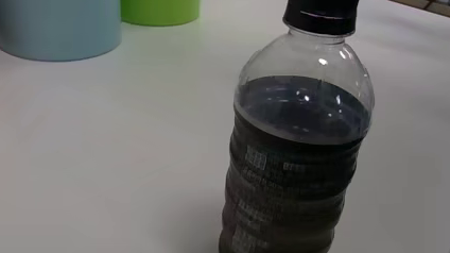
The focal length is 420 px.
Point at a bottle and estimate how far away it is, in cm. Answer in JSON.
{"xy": [298, 163], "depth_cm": 19.2}
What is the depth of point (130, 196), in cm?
31.6
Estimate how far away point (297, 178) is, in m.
0.196
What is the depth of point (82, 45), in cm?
49.0
